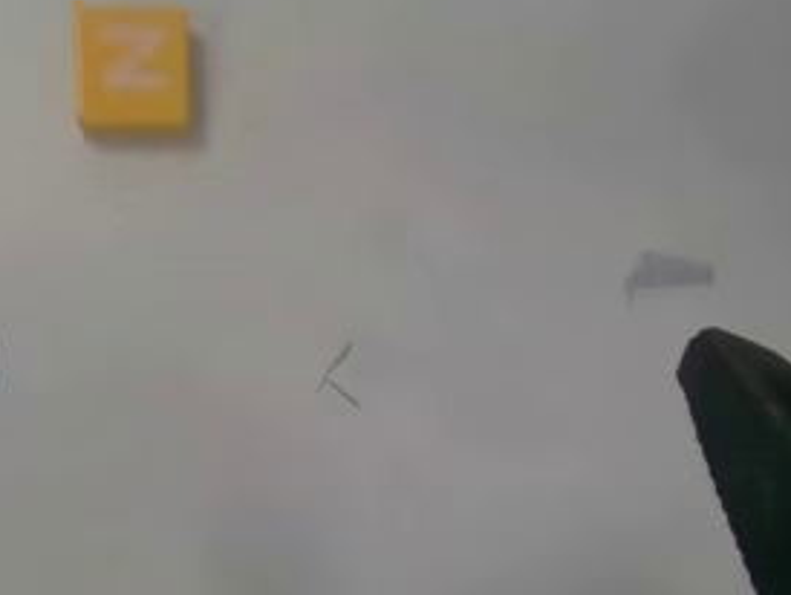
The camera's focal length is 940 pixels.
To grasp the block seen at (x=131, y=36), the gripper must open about 2.9 centimeters.
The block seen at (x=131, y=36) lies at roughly 24.3 centimeters from the camera.
